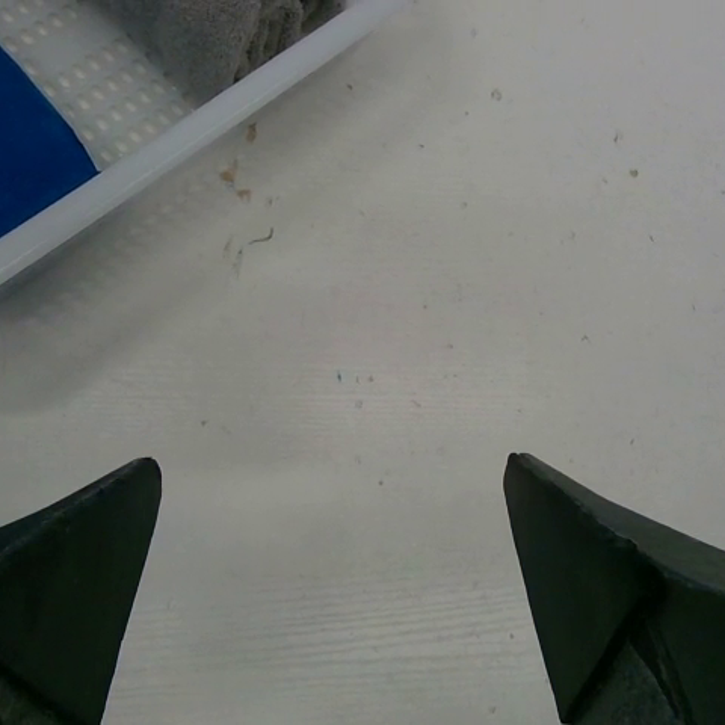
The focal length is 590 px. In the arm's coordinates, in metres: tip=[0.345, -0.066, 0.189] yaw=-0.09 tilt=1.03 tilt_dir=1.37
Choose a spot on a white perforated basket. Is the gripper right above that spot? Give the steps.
White perforated basket: at (136, 124)
Going straight down, the gripper lands at: (287, 469)
Error right in the picture ~ -0.089 m
Error up in the picture ~ 0.189 m
Picture right, in the arm's axes = (cos(yaw), sin(yaw)) = (cos(-0.09), sin(-0.09)) = (0.996, -0.090)
Picture up, in the arm's axes = (-sin(yaw), cos(yaw)) = (0.090, 0.996)
Move = error right * picture right + error up * picture up = -0.089 * (0.996, -0.090) + 0.189 * (0.090, 0.996) = (-0.072, 0.196) m
New position = tip + move = (0.345, -0.066) + (-0.072, 0.196) = (0.273, 0.130) m
Distance to move = sqrt((-0.072)**2 + 0.196**2) = 0.209 m
Lined up (within 0.02 m)? 0.209 >= 0.02, so no
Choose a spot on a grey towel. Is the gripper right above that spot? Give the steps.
Grey towel: at (210, 41)
Going straight down, the gripper lands at: (287, 469)
Error right in the picture ~ -0.046 m
Error up in the picture ~ 0.197 m
Picture right, in the arm's axes = (cos(yaw), sin(yaw)) = (cos(-0.09), sin(-0.09)) = (0.996, -0.090)
Picture up, in the arm's axes = (-sin(yaw), cos(yaw)) = (0.090, 0.996)
Move = error right * picture right + error up * picture up = -0.046 * (0.996, -0.090) + 0.197 * (0.090, 0.996) = (-0.028, 0.200) m
New position = tip + move = (0.345, -0.066) + (-0.028, 0.200) = (0.317, 0.134) m
Distance to move = sqrt((-0.028)**2 + 0.200**2) = 0.202 m
Lined up (within 0.02 m)? 0.202 >= 0.02, so no
